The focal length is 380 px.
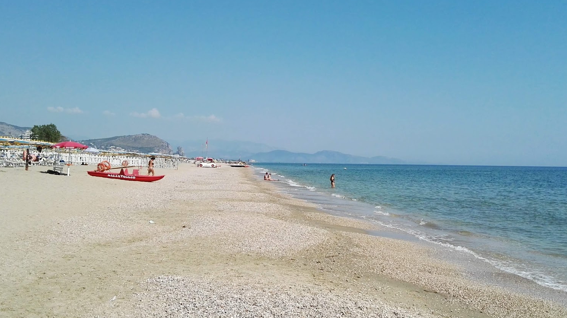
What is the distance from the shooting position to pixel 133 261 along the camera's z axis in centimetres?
719

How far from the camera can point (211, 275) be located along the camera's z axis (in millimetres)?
6569

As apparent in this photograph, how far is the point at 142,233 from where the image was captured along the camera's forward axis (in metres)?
9.72

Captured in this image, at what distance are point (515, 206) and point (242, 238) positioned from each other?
20215 millimetres

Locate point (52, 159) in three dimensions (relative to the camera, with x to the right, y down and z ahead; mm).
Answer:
(-23446, 26, 39060)

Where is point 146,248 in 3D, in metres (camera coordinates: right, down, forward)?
(-2.96, 1.93, 8.29)

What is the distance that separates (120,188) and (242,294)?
16597 millimetres

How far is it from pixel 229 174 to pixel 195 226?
39345 millimetres

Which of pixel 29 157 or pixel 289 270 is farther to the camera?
pixel 29 157

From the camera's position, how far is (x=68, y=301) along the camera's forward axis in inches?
205

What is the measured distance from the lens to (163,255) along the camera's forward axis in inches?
307

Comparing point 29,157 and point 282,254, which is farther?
point 29,157

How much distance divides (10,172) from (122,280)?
20.8 metres

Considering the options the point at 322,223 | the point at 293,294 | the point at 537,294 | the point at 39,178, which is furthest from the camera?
the point at 39,178

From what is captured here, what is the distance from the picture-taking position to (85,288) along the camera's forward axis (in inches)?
223

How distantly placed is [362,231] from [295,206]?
252 inches

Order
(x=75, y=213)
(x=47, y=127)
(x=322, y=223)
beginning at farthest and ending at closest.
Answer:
(x=47, y=127)
(x=322, y=223)
(x=75, y=213)

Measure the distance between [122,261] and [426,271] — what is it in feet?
20.2

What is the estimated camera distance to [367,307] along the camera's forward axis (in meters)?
5.45

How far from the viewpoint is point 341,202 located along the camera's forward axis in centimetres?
2337

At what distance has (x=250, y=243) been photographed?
30.4ft

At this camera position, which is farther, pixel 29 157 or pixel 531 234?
pixel 29 157

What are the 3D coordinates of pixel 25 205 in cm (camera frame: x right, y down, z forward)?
(-788, 143, 1177)
